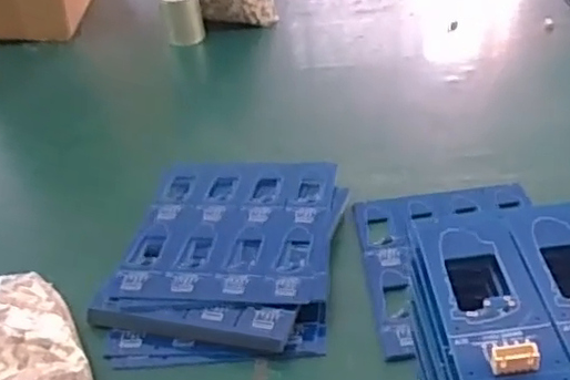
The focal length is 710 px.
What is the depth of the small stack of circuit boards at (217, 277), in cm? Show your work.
Edge pixels: (87, 310), (327, 310)
True span ≈ 20.6 cm
Span in pixels = 327 - 87 = 240 px
Distance from the camera = focal length * true span / span in pixels = 710 * 20.6 / 240 = 60.9 cm
